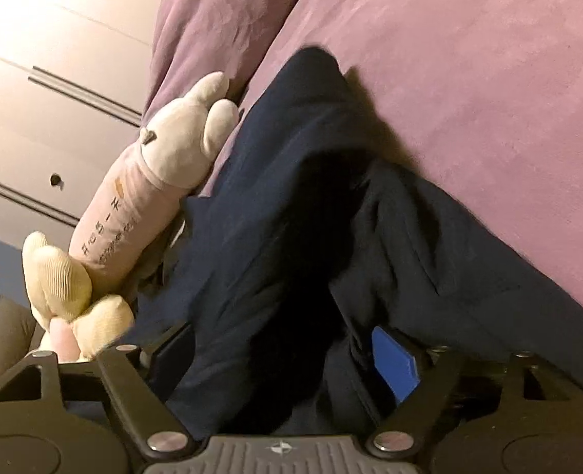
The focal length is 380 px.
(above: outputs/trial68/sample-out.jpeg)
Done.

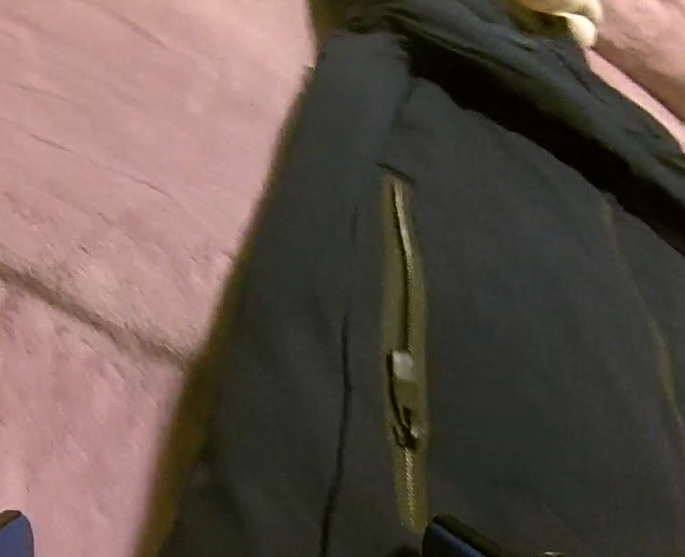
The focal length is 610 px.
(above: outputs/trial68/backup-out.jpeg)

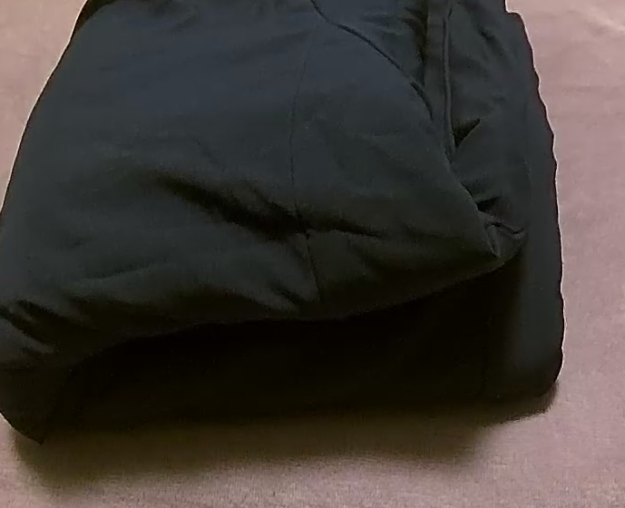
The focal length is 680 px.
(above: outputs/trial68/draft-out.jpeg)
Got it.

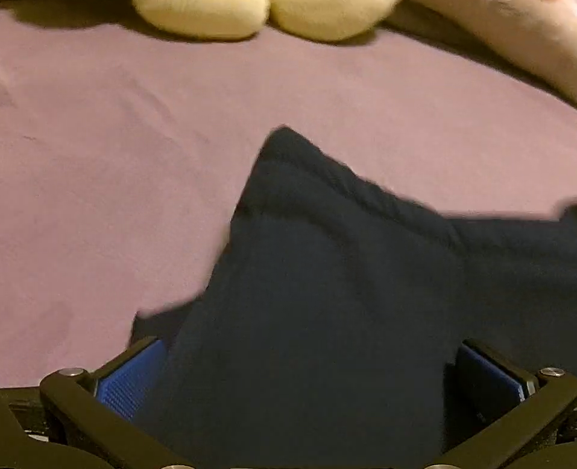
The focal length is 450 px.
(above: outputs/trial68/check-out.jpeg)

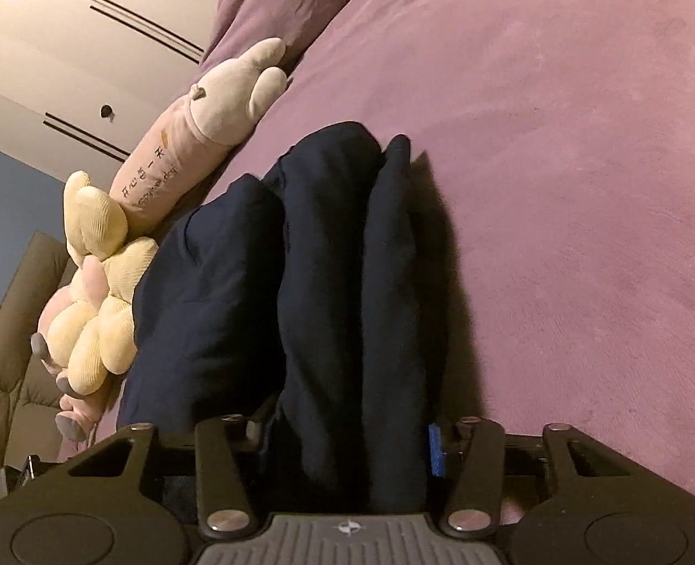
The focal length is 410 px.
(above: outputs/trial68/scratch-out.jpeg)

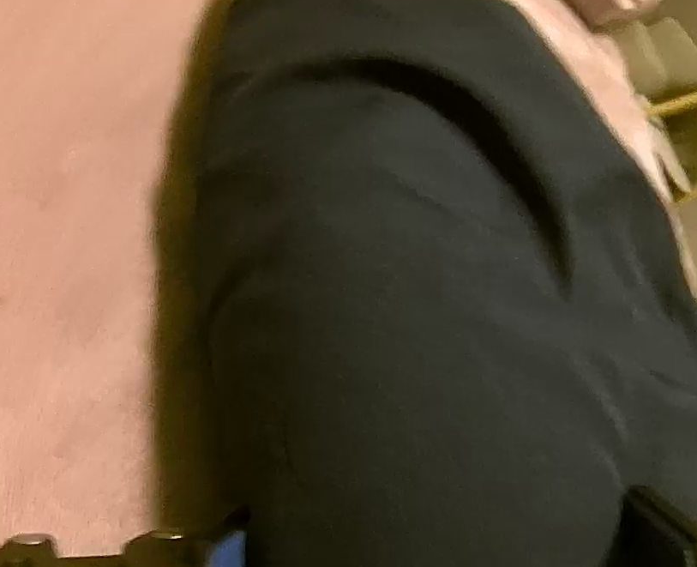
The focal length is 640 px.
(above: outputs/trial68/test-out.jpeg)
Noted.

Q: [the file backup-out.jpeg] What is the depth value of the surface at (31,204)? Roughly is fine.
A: 182 millimeters
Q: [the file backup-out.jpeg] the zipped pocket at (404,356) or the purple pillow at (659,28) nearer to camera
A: the zipped pocket
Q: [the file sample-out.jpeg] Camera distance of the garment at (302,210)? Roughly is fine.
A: 163 millimeters
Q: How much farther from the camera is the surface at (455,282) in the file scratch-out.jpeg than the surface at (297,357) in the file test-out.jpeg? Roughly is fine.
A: 27 millimeters
